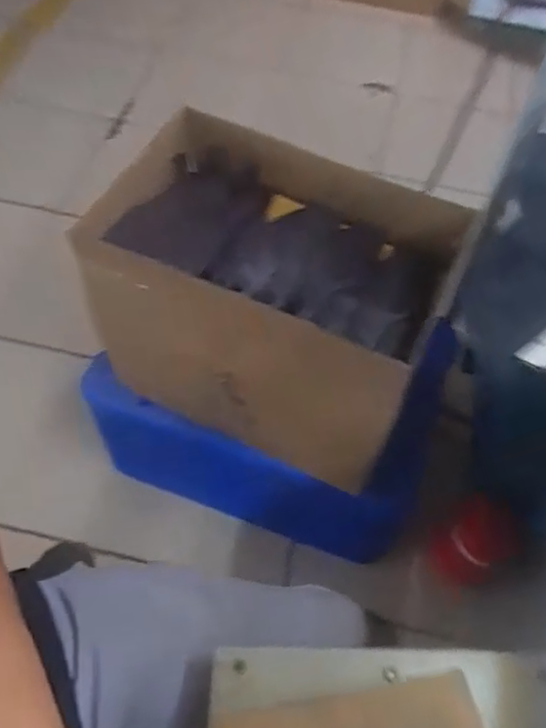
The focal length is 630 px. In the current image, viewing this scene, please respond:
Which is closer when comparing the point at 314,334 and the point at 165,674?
the point at 165,674

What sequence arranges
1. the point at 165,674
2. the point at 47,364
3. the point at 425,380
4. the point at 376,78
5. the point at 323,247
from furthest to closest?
the point at 376,78 → the point at 47,364 → the point at 425,380 → the point at 323,247 → the point at 165,674

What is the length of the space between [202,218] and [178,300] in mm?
160

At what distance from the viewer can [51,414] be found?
1.58 m

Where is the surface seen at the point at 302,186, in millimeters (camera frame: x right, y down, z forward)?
(44, -262, 925)

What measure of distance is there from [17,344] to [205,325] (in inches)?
33.64

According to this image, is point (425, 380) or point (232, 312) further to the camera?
point (425, 380)

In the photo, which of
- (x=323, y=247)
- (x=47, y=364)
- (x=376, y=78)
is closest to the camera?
(x=323, y=247)

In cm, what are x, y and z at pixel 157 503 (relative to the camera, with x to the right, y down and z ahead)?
(-30.0, 36.2, 168.4)

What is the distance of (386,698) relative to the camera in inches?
14.14

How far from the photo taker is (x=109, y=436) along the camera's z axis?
1172 mm

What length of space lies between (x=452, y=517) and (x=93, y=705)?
2.524 ft

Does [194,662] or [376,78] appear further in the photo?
[376,78]

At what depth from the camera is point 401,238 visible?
35.33 inches

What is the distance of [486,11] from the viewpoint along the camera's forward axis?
0.80 meters

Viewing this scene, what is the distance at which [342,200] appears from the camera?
92.6cm

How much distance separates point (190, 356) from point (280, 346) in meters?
0.17

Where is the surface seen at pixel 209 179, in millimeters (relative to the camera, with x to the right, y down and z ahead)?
(-92, -270, 918)

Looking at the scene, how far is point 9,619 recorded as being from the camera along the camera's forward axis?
29.8 cm

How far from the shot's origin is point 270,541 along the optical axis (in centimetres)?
170.5

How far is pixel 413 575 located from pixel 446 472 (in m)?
0.23

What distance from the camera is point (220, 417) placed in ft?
3.20

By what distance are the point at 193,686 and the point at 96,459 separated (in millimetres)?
1148
